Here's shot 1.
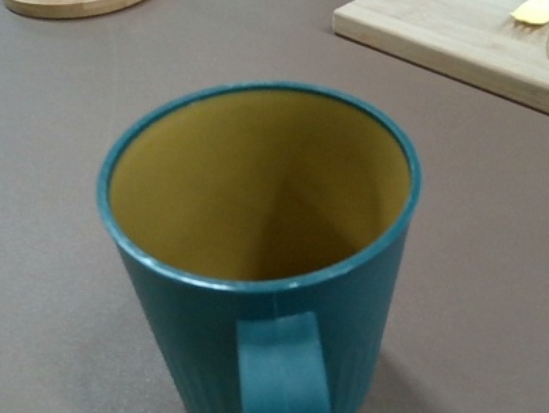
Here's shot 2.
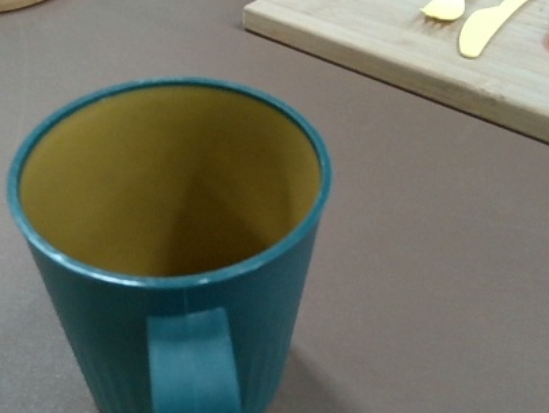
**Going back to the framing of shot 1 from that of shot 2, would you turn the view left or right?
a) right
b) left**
b)

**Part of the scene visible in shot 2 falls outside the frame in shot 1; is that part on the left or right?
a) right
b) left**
a)

